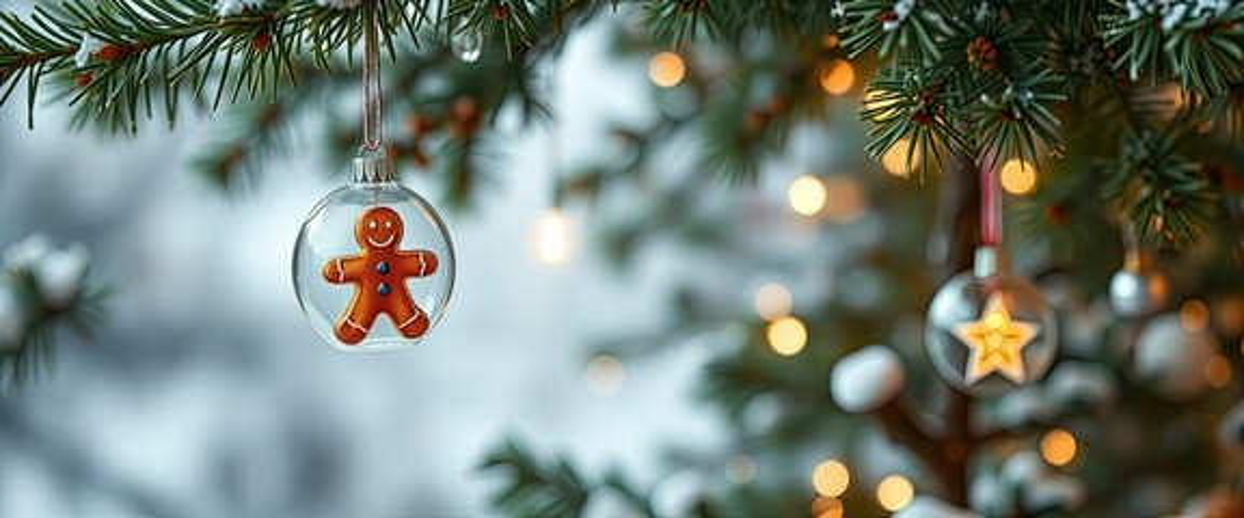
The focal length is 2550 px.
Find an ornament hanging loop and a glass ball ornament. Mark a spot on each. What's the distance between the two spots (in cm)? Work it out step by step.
Ornament hanging loop: pixel (990, 203), depth ≈ 161.8 cm
Glass ball ornament: pixel (374, 264), depth ≈ 130.9 cm
Gap in the image plane ≈ 36.2 cm
Depth gap = 161.8 - 130.9 = 30.9 cm
Total distance = √(gap in the image plane² + depth gap²) = √(36.2² + 30.9²) = 47.6 cm
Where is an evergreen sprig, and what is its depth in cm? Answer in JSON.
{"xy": [1163, 188], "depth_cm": 135.9}
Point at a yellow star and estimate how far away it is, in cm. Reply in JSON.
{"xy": [996, 342], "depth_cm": 151.3}
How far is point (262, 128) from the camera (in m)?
1.730
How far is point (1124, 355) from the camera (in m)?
2.143
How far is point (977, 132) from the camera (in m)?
1.265
